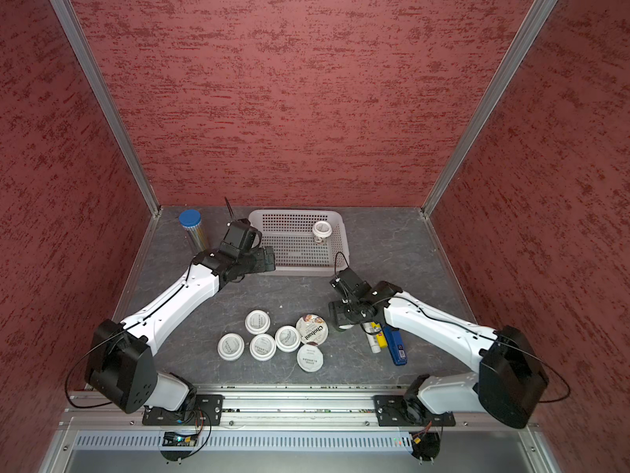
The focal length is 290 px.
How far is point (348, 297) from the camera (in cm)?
67.9
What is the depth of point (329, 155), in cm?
106.7
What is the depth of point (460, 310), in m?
0.97
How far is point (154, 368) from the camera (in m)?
0.45
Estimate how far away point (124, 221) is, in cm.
103.8
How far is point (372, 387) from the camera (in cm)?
82.0
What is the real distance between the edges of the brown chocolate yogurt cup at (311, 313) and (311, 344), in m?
0.09
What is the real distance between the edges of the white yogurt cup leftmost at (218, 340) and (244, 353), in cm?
8.1
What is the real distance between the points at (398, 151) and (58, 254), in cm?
111.6
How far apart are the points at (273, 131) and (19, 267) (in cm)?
78.4
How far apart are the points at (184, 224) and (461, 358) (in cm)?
79.5
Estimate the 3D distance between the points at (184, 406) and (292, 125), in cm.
87.0
